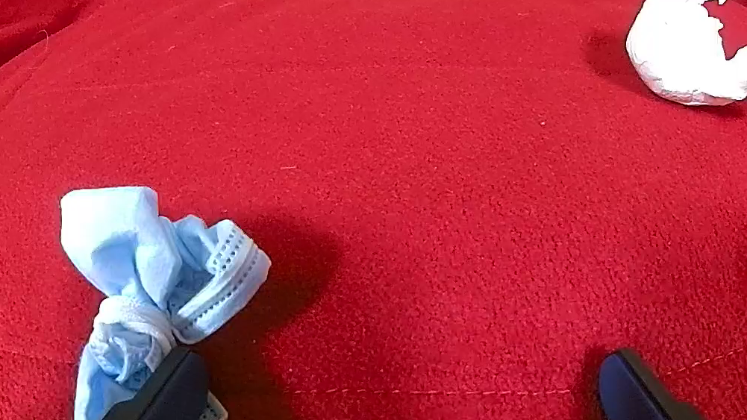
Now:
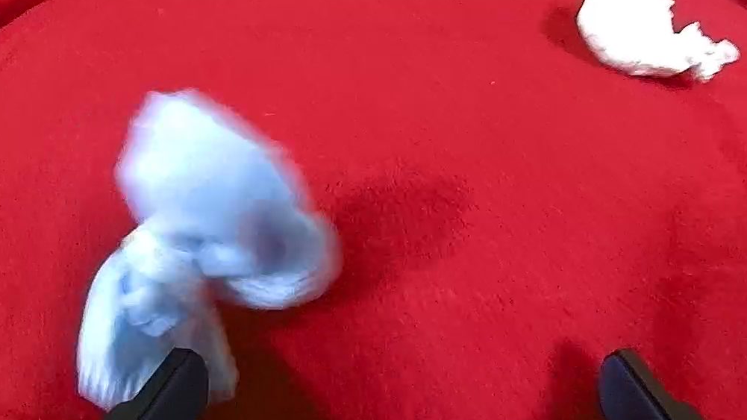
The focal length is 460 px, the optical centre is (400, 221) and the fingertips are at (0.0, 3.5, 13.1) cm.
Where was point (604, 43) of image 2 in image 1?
[656, 72]
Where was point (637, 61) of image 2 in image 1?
[693, 91]
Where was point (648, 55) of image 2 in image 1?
[703, 84]
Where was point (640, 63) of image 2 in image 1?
[697, 93]
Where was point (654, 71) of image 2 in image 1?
[710, 100]
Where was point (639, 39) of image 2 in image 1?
[691, 67]
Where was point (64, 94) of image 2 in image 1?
[64, 133]
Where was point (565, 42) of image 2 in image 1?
[610, 73]
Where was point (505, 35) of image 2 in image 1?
[547, 66]
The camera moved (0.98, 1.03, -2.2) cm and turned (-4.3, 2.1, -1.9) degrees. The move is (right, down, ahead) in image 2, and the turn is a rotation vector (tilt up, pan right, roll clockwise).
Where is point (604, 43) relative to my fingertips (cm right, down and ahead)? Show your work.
Match in image 1: (656, 72)
Lens distortion: too large to triangulate
Depth by eye ~ 18.2 cm
Right of the camera ~ 9.2 cm
Down from the camera ~ -8.1 cm
Offset = (right, down, depth) - fingertips = (9.2, -8.1, 18.2) - (0.0, 3.5, 13.1) = (9.2, -11.6, 5.1) cm
Is that point where the fingertips would close? no
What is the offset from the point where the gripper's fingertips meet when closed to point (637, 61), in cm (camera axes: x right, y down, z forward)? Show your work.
Match in image 1: (693, 91)
Lens distortion: too large to triangulate
Depth by eye ~ 17.8 cm
Right of the camera ~ 10.7 cm
Down from the camera ~ -7.2 cm
Offset = (right, down, depth) - fingertips = (10.7, -7.2, 17.8) - (0.0, 3.5, 13.1) = (10.7, -10.7, 4.7) cm
Is that point where the fingertips would close? no
